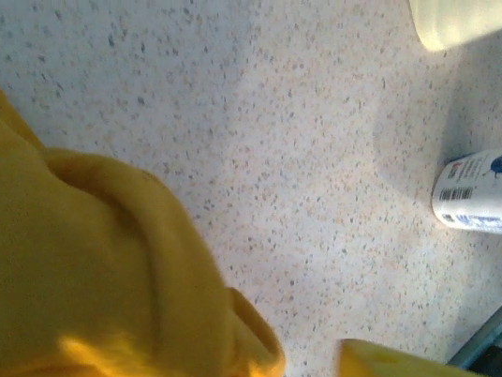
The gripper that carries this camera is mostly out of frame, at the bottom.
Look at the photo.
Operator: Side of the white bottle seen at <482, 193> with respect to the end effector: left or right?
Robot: Right.
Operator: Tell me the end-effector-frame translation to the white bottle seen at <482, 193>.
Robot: Right: 18.5 cm; down: 2.7 cm; forward: 18.1 cm.
